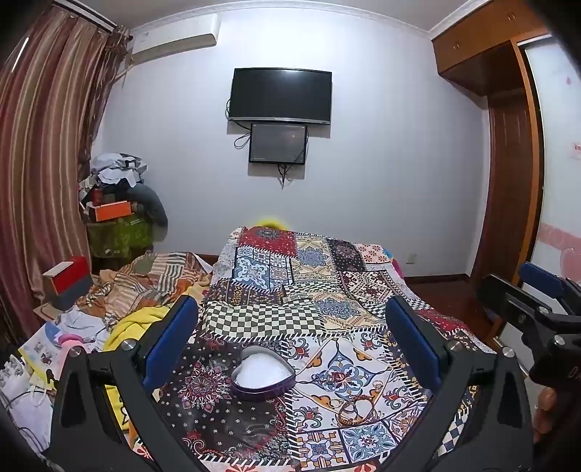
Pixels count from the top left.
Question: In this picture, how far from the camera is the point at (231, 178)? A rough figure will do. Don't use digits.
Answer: Five feet

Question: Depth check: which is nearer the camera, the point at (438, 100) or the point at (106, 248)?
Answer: The point at (106, 248)

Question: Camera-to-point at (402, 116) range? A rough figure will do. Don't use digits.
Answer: Five feet

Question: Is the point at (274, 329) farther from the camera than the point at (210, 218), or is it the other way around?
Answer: The point at (210, 218)

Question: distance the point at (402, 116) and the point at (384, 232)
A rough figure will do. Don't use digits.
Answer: Three feet

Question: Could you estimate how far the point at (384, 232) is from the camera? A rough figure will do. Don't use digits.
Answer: Six feet

